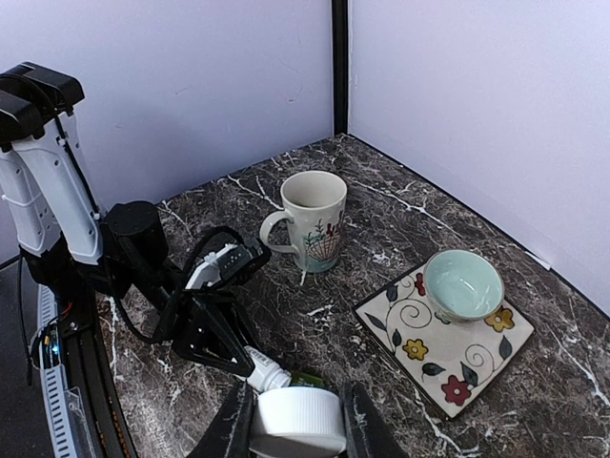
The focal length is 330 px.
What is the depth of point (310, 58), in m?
0.751
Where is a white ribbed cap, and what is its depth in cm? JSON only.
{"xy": [297, 422], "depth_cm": 7.2}
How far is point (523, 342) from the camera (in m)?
0.369
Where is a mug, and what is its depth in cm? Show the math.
Pixel: (315, 195)
Opposite edges: (295, 262), (311, 171)
Size in pixels = sqrt((311 - 295)^2 + (262 - 171)^2) = 92 px
Actual size ≈ 14.5 cm
Depth = focal length * actual size / size in pixels = 330 * 14.5 / 92 = 52.0 cm
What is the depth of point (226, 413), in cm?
7.3
